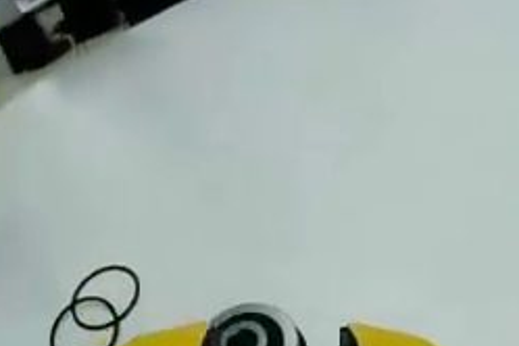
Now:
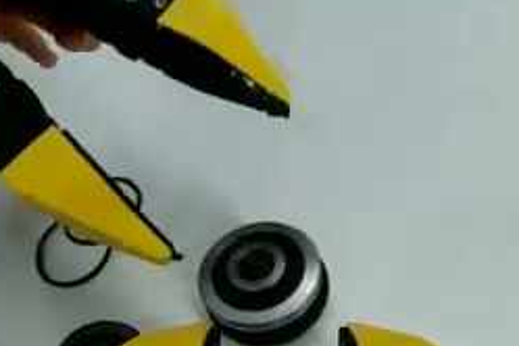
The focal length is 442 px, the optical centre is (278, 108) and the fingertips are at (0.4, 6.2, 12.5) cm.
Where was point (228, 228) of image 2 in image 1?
[219, 307]
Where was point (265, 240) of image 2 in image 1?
[250, 320]
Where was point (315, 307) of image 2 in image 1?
out of view
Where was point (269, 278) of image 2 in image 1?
out of view
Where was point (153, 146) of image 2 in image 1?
[147, 228]
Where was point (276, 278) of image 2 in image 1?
out of view
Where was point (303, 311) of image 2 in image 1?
out of view
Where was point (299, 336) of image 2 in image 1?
out of view
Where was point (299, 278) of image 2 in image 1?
out of view
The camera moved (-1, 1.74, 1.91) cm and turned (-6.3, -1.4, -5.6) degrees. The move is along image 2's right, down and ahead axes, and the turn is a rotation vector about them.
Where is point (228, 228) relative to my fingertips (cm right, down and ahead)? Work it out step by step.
Match in image 1: (219, 307)
Lens distortion: too large to triangulate
Estimated depth ≈ 18.0 cm
Right of the camera = (x - centre x) * depth / focal length = (228 - 278) * 18.0 / 442 = -2.0 cm
Down from the camera = (y - centre y) * depth / focal length = (228 - 108) * 18.0 / 442 = 4.9 cm
Offset = (right, down, depth) - fingertips = (-2.0, 4.9, 18.0) - (0.4, 6.2, 12.5) = (-2.4, -1.3, 5.5) cm
Between the fingers? no
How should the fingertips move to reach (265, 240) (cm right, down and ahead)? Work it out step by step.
Match in image 1: (250, 320)
Lens distortion: too large to triangulate
Estimated depth ≈ 14.7 cm
Right of the camera = (x - centre x) * depth / focal length = (265 - 278) * 14.7 / 442 = -0.4 cm
Down from the camera = (y - centre y) * depth / focal length = (240 - 108) * 14.7 / 442 = 4.4 cm
Offset = (right, down, depth) - fingertips = (-0.4, 4.4, 14.7) - (0.4, 6.2, 12.5) = (-0.8, -1.8, 2.2) cm
Between the fingers? no
